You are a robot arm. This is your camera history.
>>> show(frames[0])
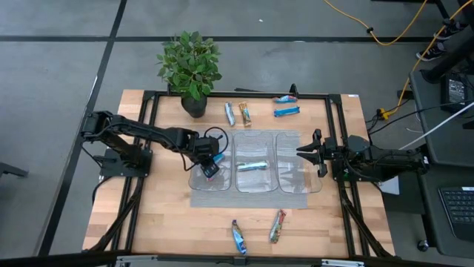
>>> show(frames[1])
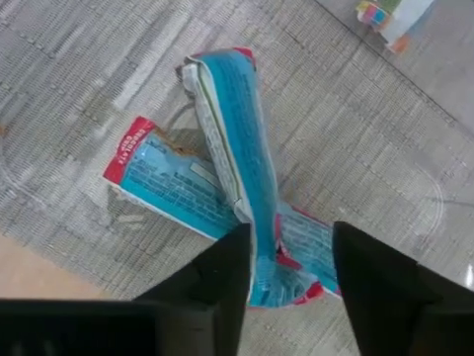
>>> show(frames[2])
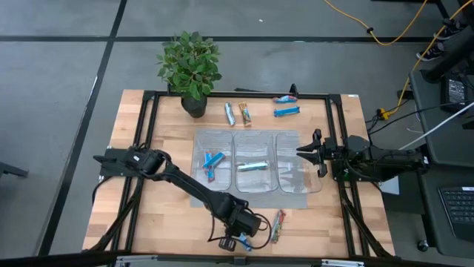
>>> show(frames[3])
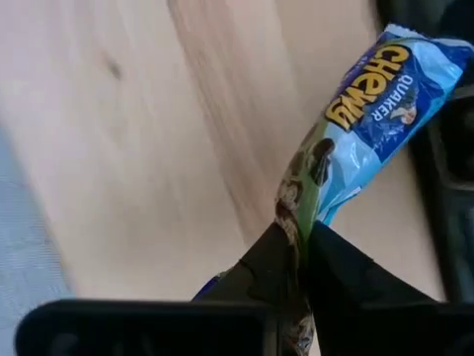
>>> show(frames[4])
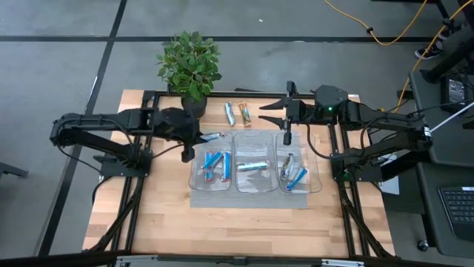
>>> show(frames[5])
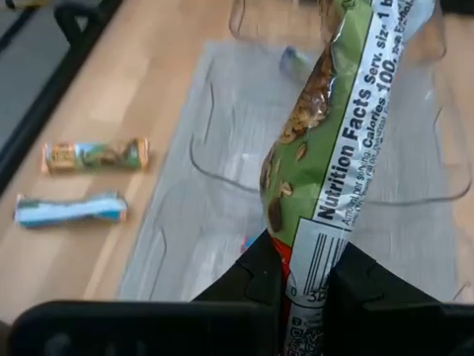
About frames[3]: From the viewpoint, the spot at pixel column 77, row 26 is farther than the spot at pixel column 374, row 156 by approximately 51 mm.
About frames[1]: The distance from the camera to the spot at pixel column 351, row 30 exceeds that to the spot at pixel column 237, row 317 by 118 mm.
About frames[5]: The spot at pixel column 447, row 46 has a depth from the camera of 518 mm.
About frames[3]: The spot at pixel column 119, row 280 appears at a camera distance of 154 mm.
